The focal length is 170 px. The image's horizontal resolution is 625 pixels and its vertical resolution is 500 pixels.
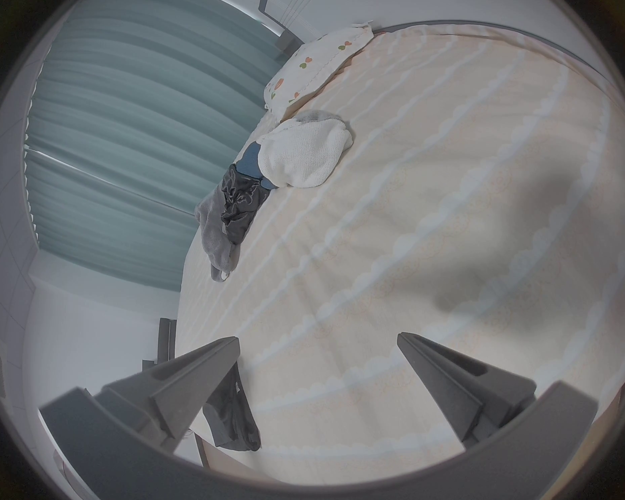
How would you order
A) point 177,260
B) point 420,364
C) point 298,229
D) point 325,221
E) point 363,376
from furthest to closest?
point 177,260, point 298,229, point 325,221, point 363,376, point 420,364

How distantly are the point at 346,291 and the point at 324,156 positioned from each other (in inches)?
7.62

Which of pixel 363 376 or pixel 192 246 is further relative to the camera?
pixel 192 246

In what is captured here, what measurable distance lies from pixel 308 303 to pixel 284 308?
1.96 inches

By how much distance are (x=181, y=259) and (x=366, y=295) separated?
246.4cm

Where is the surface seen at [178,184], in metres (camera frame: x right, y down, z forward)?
(-1.212, -0.596, 1.281)

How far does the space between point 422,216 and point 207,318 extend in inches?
25.19

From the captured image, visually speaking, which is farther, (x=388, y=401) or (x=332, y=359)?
(x=332, y=359)

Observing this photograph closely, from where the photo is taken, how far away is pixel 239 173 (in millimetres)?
371

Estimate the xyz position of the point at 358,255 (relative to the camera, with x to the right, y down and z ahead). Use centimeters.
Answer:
(4.9, 0.6, 18.1)

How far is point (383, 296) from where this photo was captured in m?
0.150

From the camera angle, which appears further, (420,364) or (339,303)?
(339,303)

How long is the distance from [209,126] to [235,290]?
1.383 m

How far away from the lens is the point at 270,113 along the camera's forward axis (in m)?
0.753

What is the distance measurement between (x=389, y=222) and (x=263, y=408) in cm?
32.8

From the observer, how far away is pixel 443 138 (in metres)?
0.137

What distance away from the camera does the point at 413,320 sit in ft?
0.406

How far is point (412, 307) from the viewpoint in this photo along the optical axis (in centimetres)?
12.7

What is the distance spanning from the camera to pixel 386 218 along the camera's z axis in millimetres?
168

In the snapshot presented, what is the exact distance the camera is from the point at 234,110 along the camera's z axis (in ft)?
3.385

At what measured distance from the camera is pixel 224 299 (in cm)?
42.3

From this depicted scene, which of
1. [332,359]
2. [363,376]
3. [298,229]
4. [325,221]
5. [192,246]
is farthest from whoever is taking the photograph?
[192,246]

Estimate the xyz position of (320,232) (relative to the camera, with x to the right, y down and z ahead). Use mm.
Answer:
(11, -24, 235)
